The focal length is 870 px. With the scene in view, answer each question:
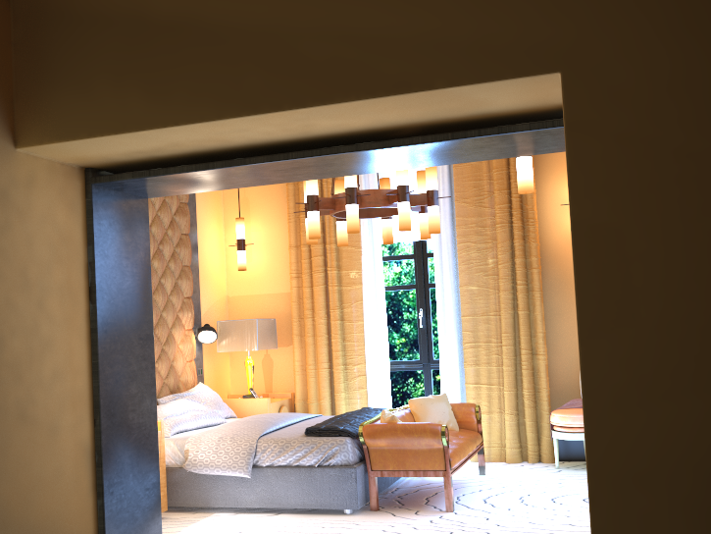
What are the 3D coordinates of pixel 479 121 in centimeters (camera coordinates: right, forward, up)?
(57, 405, 67)

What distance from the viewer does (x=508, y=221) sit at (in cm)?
794

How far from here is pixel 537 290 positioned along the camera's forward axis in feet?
25.7

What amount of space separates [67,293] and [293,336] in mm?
4265

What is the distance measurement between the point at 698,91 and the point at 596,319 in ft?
2.94

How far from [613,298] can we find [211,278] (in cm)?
590

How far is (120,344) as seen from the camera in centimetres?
470

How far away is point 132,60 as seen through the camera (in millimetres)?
3894

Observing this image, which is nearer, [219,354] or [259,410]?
[259,410]

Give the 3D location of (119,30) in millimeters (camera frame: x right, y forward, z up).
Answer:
(-1068, 3923, 1065)

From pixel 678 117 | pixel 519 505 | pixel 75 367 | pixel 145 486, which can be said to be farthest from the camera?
pixel 519 505

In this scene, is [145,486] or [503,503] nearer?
[145,486]

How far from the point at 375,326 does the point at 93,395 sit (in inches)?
164

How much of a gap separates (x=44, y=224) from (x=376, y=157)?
5.44 feet

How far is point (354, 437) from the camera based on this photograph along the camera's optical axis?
606 cm

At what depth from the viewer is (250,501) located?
20.0ft

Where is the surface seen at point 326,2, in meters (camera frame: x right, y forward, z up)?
(-0.12, 3.64, 1.10)

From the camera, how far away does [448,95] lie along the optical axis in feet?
11.7

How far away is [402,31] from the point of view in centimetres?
353

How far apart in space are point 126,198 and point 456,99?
2.13 metres

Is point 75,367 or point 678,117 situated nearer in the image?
point 678,117

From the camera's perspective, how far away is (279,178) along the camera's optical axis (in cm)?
470

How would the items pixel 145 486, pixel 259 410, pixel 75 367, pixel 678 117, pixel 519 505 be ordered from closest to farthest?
pixel 678 117
pixel 75 367
pixel 145 486
pixel 519 505
pixel 259 410
